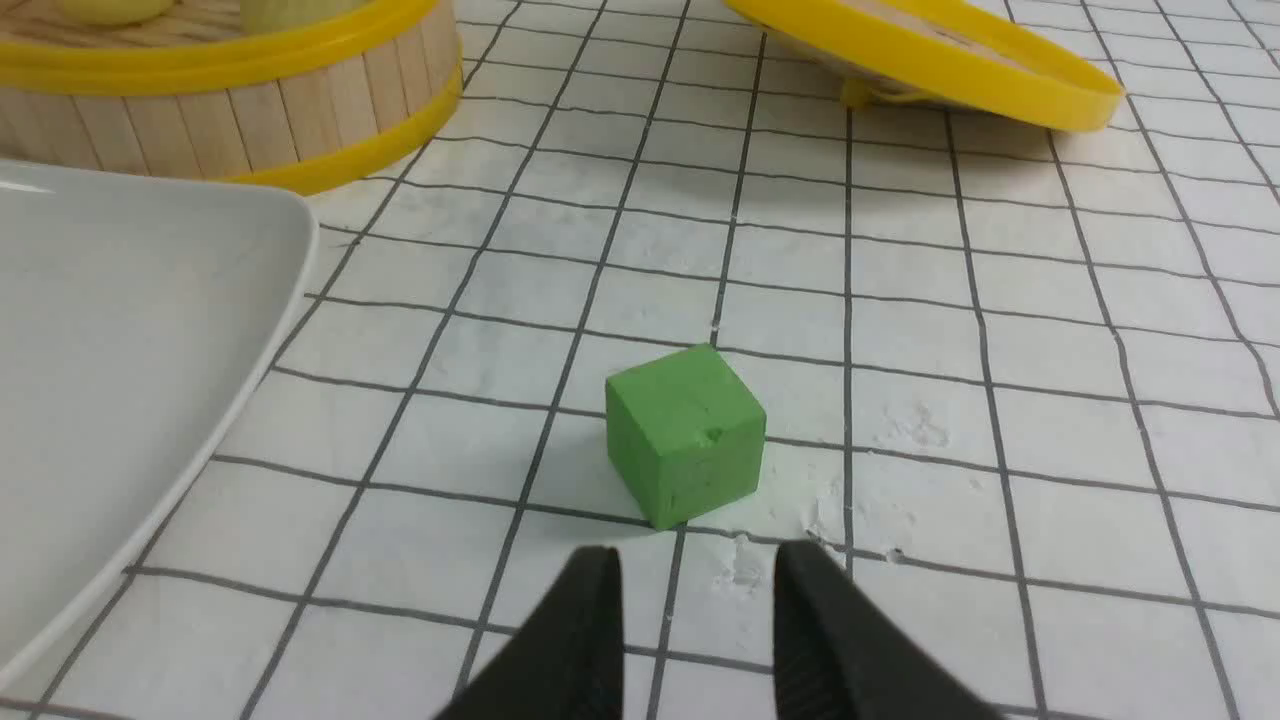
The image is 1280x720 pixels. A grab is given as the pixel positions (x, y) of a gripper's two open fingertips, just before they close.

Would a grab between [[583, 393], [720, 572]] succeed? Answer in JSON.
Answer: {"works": true}

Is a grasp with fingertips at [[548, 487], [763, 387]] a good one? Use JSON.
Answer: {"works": true}

